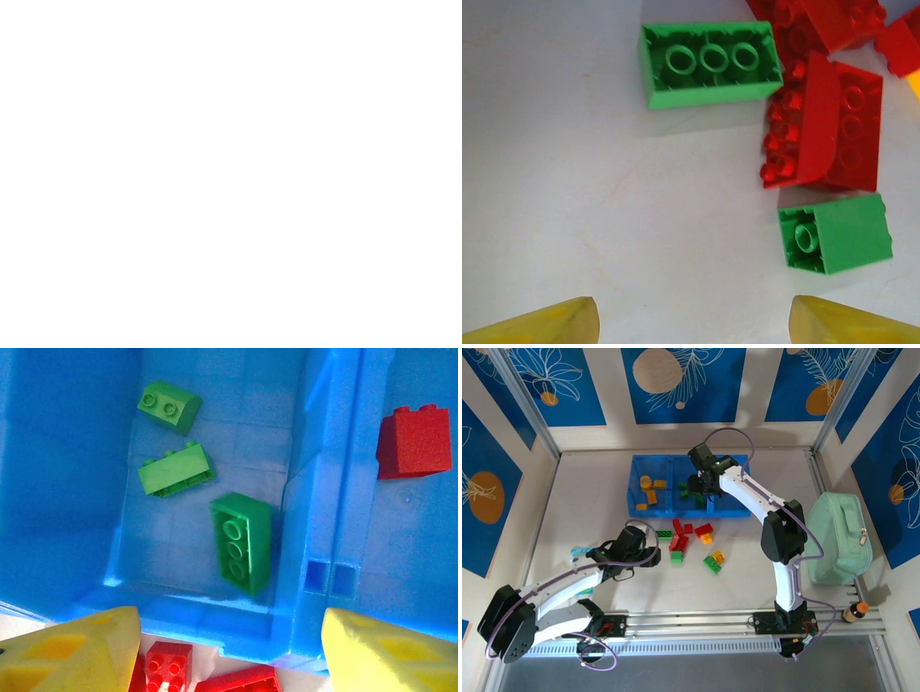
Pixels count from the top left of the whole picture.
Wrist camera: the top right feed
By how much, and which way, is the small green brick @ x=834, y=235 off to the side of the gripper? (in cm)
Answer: 6.3 centimetres right.
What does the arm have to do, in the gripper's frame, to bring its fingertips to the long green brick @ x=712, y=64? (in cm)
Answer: 0.9 centimetres right; 6.2 centimetres up; 9.4 centimetres forward.
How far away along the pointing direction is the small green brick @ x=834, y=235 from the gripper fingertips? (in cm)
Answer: Approx. 5.0 centimetres.
